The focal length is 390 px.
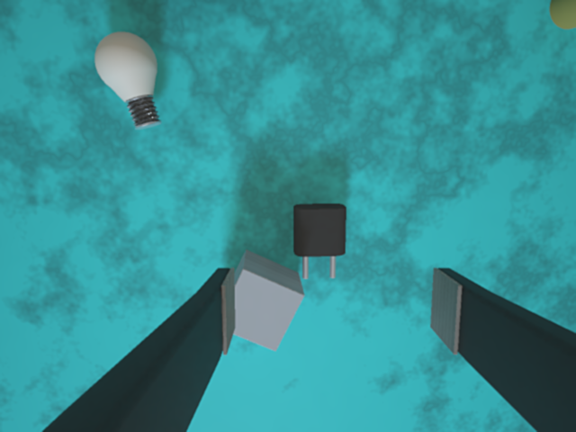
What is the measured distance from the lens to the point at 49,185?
25.6cm

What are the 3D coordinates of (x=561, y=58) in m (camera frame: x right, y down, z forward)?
(0.185, -0.107, 0.261)

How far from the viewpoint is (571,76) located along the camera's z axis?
0.26 meters

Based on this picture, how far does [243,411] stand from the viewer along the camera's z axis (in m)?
0.30

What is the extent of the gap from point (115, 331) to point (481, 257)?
27.3cm

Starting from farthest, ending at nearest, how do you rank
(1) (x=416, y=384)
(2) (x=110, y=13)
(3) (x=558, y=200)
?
(1) (x=416, y=384)
(3) (x=558, y=200)
(2) (x=110, y=13)

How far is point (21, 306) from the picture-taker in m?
0.27

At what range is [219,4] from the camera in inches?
9.48

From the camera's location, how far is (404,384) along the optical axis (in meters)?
0.30

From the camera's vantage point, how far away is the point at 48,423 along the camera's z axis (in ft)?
0.95

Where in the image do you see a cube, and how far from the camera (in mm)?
[265,300], 237 mm

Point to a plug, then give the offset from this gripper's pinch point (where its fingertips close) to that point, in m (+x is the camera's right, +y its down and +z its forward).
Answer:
(319,233), offset (0.004, -0.020, 0.106)

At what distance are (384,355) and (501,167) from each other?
163 mm

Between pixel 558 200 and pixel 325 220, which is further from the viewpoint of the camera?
pixel 558 200

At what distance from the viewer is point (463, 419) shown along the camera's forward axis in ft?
1.02

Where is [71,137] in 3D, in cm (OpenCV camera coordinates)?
(-14.1, -5.1, 25.1)

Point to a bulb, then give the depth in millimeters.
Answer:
(130, 75), 217 millimeters

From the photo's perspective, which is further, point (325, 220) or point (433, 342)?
point (433, 342)

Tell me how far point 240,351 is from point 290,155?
149 millimetres

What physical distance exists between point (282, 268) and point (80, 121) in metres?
0.16
